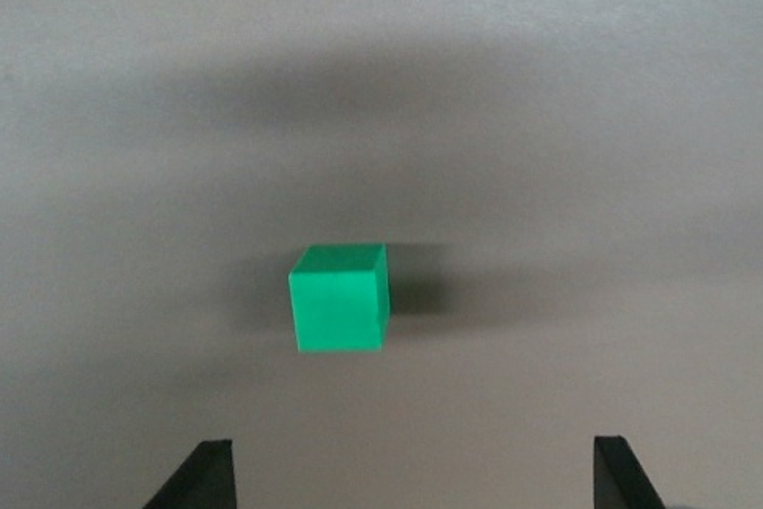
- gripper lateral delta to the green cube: 34 millimeters to the left
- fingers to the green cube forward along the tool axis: 84 millimeters
